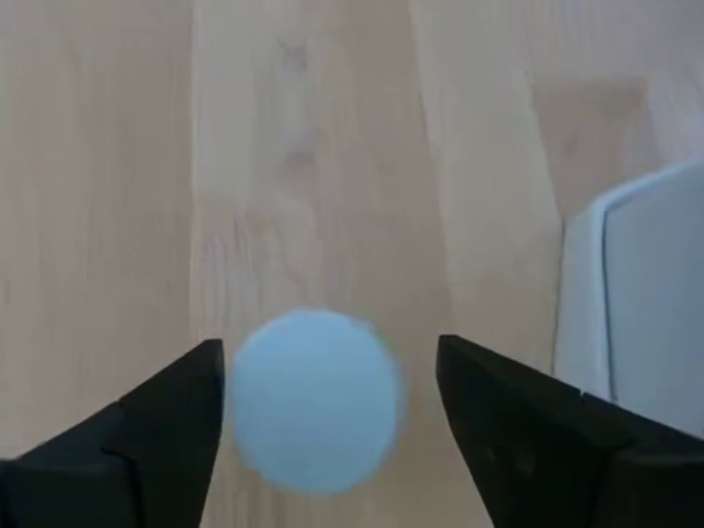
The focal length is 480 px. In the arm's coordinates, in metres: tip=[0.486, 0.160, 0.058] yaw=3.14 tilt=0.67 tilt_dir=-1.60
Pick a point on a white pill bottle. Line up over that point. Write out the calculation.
White pill bottle: pixel (316, 396)
Where the gripper would land: (328, 351)
Error right in the picture ≈ -0.004 m
Error up in the picture ≈ -0.011 m
Picture right, in the arm's axes = (cos(yaw), sin(yaw)) = (cos(3.14), sin(3.14)) = (-1.000, 0.002)
Picture up, in the arm's axes = (-sin(yaw), cos(yaw)) = (-0.002, -1.000)
Move = error right × picture right + error up × picture up = -0.004 × (-1.000, 0.002) + (-0.011) × (-0.002, -1.000) = (0.004, 0.011) m
Target = tip + move = (0.486, 0.160) + (0.004, 0.011) = (0.490, 0.171) m
Distance to move = √(0.004² + 0.011²) = 0.012 m
Lined up already (within 0.02 m)? 0.012 < 0.02, so yes
